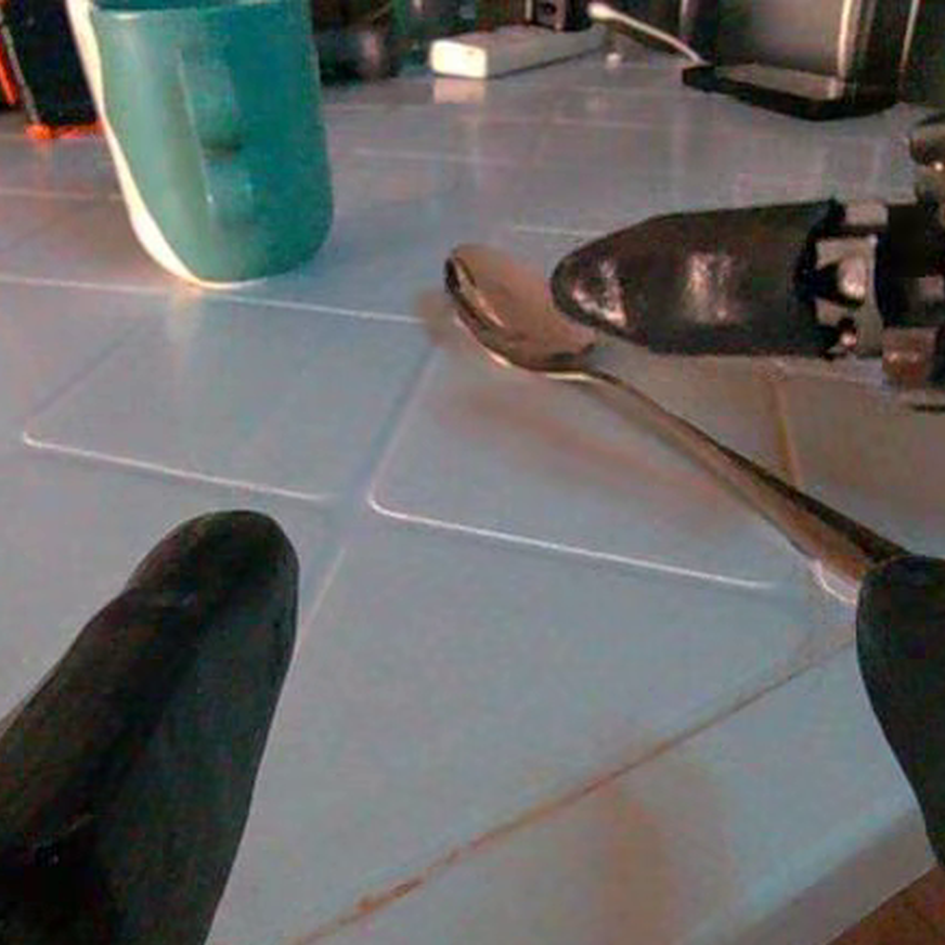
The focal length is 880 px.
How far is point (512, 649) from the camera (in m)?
0.173
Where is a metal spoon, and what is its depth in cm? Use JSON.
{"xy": [501, 298], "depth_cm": 27.0}
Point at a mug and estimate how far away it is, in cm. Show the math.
Location: (202, 85)
Edge pixels: (112, 147), (321, 122)
Apparent size = √((321 − 112)² + (147 − 122)²) = 210 px
Physical size ≈ 7.2 cm
Distance from the camera = focal length × physical size ÷ apparent size = 880 × 7.2 ÷ 210 = 30.2 cm
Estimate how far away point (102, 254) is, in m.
0.369
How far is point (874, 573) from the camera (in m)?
0.098
